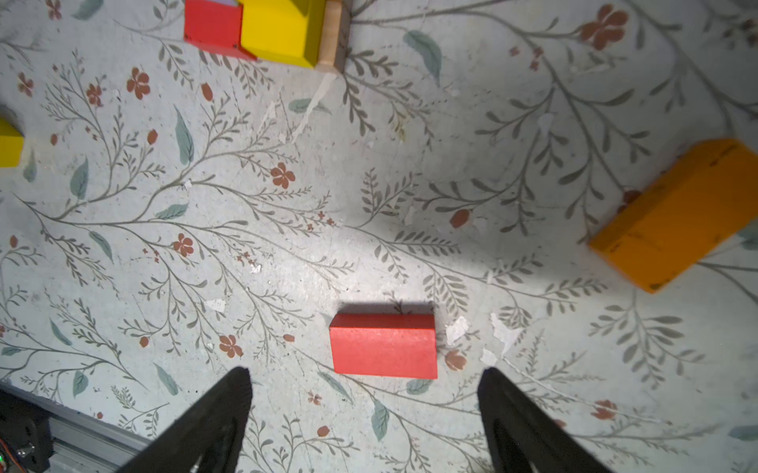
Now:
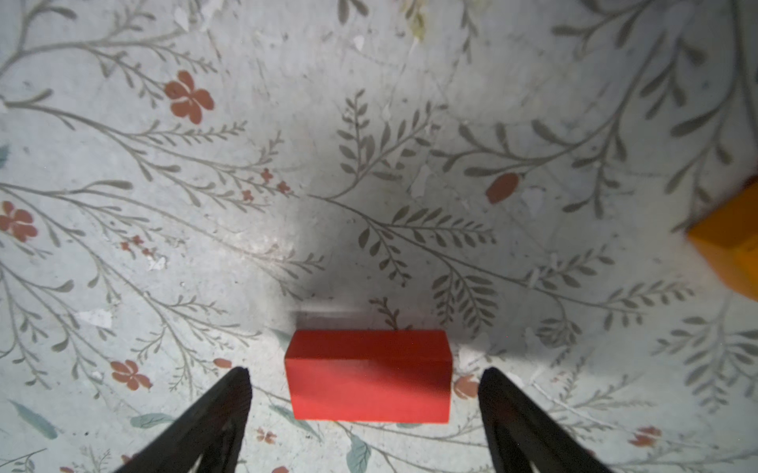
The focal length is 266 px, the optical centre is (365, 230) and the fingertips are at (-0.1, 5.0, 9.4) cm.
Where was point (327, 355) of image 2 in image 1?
[356, 326]
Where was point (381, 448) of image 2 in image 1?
[397, 412]
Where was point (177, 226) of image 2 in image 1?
[269, 246]
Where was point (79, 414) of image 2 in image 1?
[194, 375]
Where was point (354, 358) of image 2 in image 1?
[373, 329]
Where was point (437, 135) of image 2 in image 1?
[417, 189]
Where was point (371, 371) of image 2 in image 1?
[384, 339]
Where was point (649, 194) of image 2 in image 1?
[555, 219]
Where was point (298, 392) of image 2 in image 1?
[337, 352]
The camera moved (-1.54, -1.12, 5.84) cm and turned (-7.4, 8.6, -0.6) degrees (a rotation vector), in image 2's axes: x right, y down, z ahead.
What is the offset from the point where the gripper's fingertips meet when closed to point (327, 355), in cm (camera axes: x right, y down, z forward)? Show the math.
Same point in image 1: (356, 326)
Lens distortion: small
With the camera's turn undone = (356, 326) rotated by (7.4, -8.6, 0.6) degrees = (316, 290)
Parallax in y = 290 - 355 = -65 px
Pixels from centre = 290 - 230 = 60 px
Depth = (focal length × move down - pixels from centre × move ahead) / parallax = (266 × (-1.12) - 60 × 5.84) / (-65) = (-297.92 - 350.4) / (-65) = -648.32 / (-65) = 10.0 cm
Right of the camera ≈ -1.4 cm
Down from the camera ≈ 4.4 cm
From the fingertips = (right, down, depth) - fingertips = (-1.4, 4.4, 10.0) - (-0.1, 5.0, 9.4) = (-1.3, -0.6, 0.6) cm
Between the fingers? maybe
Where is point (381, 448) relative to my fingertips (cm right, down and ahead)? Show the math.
Same point in image 1: (397, 412)
Lens distortion: small
With the camera's turn undone = (397, 412) rotated by (7.4, -8.6, 0.6) degrees = (354, 365)
Parallax in y = 365 - 448 = -83 px
Pixels from centre = 365 - 230 = 135 px
Depth = (focal length × move down - pixels from centre × move ahead) / parallax = (266 × (-1.12) - 135 × 5.84) / (-83) = (-297.92 - 788.4) / (-83) = -1086.32 / (-83) = 13.1 cm
Right of the camera ≈ 0.8 cm
Down from the camera ≈ 10.1 cm
From the fingertips = (right, down, depth) - fingertips = (0.8, 10.1, 13.1) - (-0.1, 5.0, 9.4) = (0.9, 5.1, 3.7) cm
Between the fingers? no
